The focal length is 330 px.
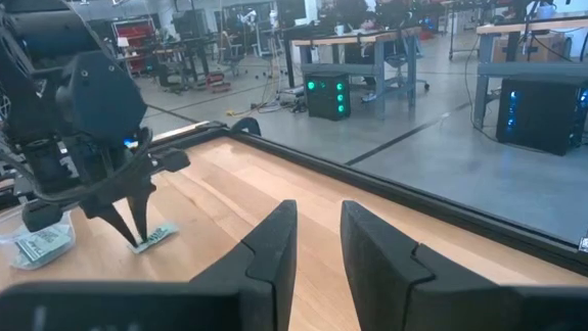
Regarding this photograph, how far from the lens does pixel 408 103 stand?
392.9cm

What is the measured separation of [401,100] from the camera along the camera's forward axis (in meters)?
4.056

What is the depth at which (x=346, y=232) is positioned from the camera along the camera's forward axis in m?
0.099

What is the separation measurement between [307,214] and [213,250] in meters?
0.131

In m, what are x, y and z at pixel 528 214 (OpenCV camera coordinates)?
(1.245, 0.259, 1.781)

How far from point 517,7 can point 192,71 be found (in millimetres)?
3820

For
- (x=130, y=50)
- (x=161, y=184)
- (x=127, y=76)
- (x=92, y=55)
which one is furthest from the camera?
(x=130, y=50)

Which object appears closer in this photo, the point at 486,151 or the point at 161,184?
the point at 161,184

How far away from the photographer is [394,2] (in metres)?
3.318

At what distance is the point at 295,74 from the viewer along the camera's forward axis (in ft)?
14.823

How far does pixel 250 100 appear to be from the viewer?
4238 millimetres

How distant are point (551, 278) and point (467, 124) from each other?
3.224 metres

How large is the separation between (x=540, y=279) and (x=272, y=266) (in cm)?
33.5

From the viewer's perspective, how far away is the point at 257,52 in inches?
187.09

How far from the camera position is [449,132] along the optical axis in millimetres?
3023

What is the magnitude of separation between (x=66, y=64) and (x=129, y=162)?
0.115 m

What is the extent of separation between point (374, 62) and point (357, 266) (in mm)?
3580

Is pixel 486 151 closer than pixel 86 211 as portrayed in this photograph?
No

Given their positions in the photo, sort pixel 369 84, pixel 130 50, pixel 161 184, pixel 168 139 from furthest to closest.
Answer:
pixel 130 50 → pixel 369 84 → pixel 168 139 → pixel 161 184

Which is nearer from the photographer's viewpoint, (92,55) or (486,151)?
(92,55)

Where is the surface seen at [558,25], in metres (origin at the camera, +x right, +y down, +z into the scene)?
(1.723, -0.914, 2.176)

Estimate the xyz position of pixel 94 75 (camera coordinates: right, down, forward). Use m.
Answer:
(-0.181, -0.082, 0.294)

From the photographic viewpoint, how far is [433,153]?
2.648 m
